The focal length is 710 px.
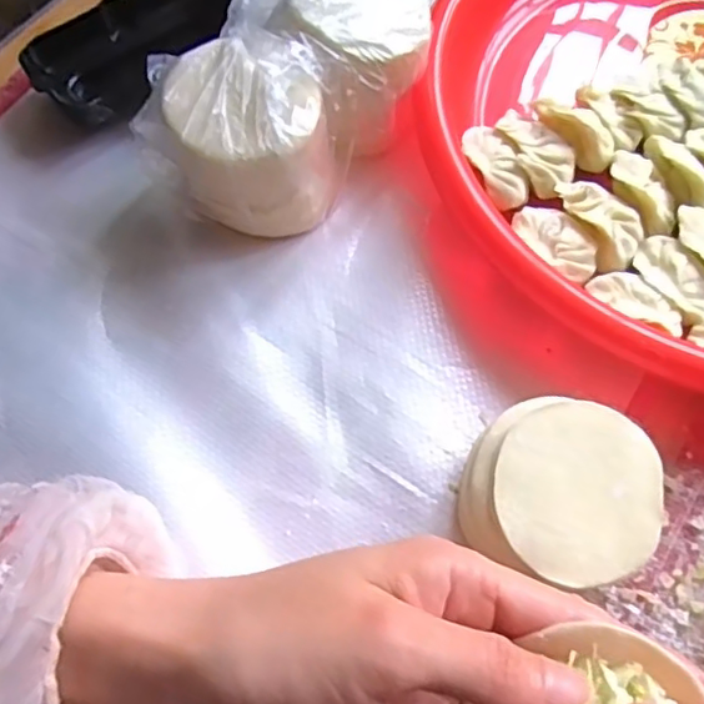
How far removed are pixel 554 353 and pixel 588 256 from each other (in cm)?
4.2

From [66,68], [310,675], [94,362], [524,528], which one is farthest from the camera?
[66,68]

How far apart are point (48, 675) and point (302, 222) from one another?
0.665 ft

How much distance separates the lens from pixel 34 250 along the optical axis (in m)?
0.328

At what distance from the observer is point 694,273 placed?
286 mm

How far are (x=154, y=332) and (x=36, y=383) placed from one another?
51 millimetres

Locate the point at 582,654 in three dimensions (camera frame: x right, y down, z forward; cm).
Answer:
(6.7, 8.8, 20.5)

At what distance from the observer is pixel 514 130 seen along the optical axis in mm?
321

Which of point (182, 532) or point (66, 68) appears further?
point (66, 68)

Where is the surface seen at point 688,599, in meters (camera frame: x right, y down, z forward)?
(0.120, 0.089, 0.253)

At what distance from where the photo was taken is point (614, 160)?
0.311 meters

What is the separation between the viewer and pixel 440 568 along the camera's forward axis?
0.205 m

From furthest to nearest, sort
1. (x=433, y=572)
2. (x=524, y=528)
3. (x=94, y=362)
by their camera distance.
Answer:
(x=94, y=362), (x=524, y=528), (x=433, y=572)

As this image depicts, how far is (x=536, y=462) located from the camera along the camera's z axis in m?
0.244

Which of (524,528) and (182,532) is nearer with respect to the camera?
(524,528)

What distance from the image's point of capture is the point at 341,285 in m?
0.315

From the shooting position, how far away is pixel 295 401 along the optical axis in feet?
0.957

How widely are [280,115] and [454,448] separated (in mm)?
146

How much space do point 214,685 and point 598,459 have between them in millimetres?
143

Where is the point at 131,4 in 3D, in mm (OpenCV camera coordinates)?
(-114, -180, 366)

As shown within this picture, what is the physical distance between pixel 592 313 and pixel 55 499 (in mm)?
198

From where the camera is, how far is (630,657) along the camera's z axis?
20.4 centimetres

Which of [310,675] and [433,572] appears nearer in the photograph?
[310,675]
